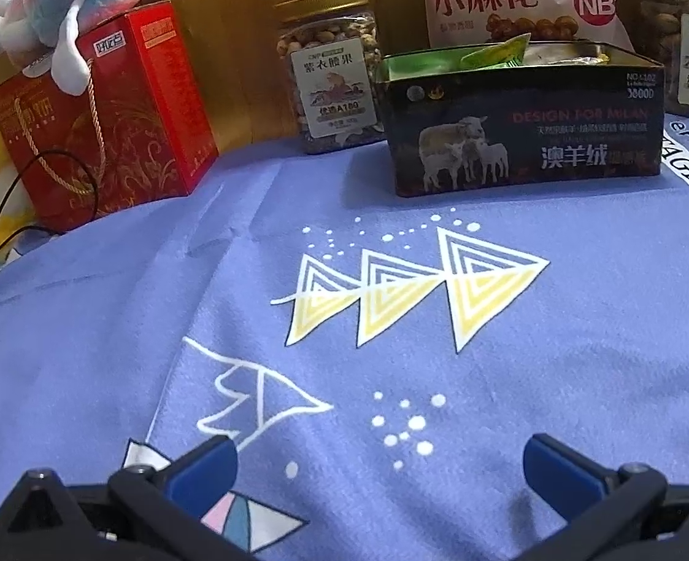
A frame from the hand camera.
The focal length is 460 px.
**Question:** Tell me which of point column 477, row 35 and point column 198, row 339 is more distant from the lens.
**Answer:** point column 477, row 35

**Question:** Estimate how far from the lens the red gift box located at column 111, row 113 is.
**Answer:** 386 millimeters

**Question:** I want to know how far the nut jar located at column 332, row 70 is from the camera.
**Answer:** 374 millimeters

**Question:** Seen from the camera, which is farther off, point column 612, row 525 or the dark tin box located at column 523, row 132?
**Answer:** the dark tin box located at column 523, row 132

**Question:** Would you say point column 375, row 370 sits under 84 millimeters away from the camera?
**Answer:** no

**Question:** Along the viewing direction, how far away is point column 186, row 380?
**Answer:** 218 millimeters

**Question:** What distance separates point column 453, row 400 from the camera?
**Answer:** 178 millimeters

